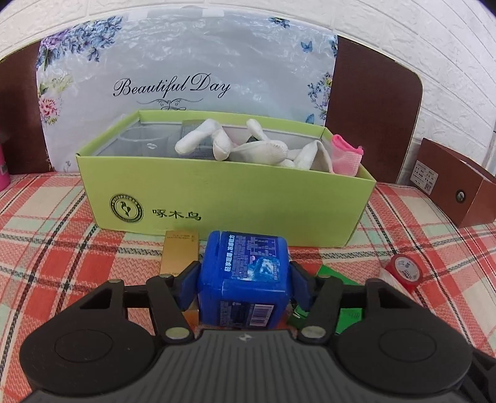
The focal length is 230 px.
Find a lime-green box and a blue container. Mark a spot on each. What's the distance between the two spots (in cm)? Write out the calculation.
Lime-green box: pixel (142, 195), depth ≈ 19.1 cm
Blue container: pixel (243, 280), depth ≈ 13.1 cm
Difference in the image plane ≈ 10.6 cm
Depth difference = 19.1 − 13.1 = 6.0 cm
Straight-line distance = √(difference in the image plane² + depth difference²) = √(10.6² + 6.0²) = 12.2 cm
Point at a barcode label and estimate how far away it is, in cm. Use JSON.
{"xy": [422, 177], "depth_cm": 38.5}
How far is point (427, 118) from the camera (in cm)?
36.1
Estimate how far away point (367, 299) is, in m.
0.077
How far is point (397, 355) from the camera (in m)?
0.043
